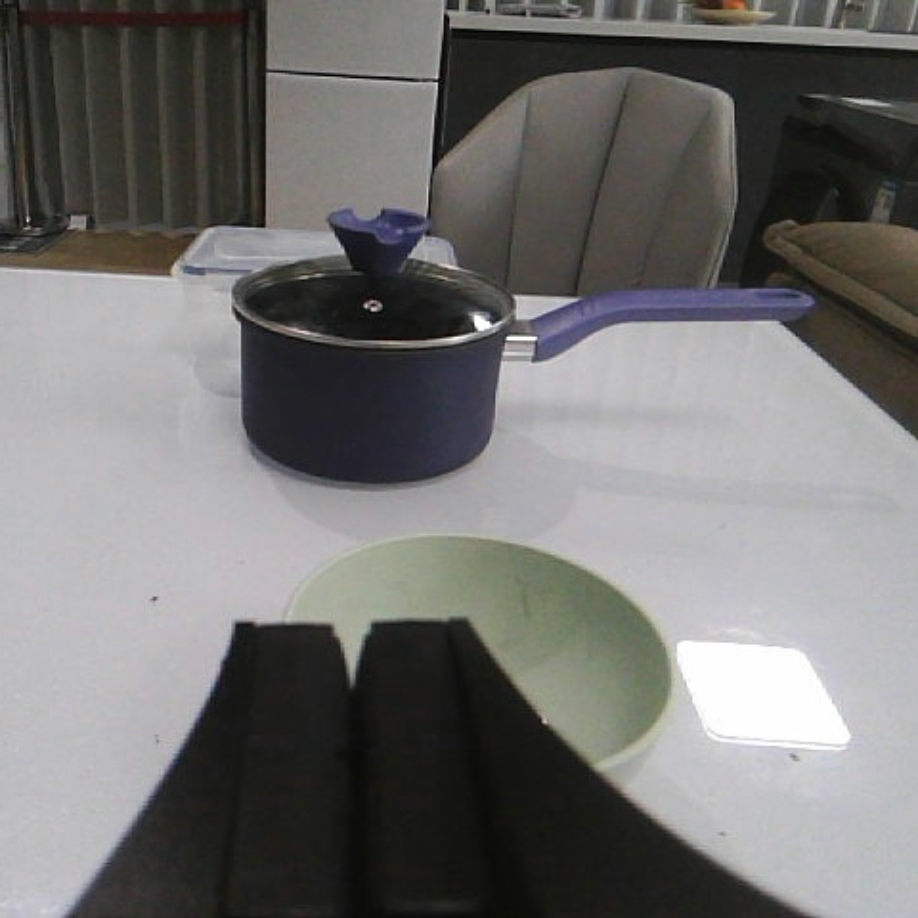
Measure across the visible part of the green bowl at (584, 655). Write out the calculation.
True span ≈ 13.4 cm
Edge pixels: (329, 562), (667, 699)
Span in pixels = √((667 - 329)² + (699 - 562)²) = 365 px
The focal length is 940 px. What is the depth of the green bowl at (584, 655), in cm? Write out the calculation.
Depth = focal length × true span / span in pixels = 940 × 13.4 / 365 = 34.5 cm
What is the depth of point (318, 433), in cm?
54.1
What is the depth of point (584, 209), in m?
1.608
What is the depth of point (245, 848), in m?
0.079
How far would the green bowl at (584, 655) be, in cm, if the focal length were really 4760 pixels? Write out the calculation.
Depth = focal length × true span / span in pixels = 4760 × 13.4 / 365 = 174.8 cm
